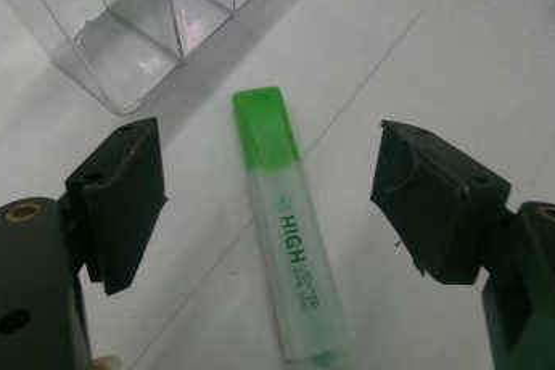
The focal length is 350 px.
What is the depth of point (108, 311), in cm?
14.1
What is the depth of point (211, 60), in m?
0.183
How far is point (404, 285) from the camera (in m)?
0.146
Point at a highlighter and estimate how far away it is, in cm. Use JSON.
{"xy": [311, 319], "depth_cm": 12.6}
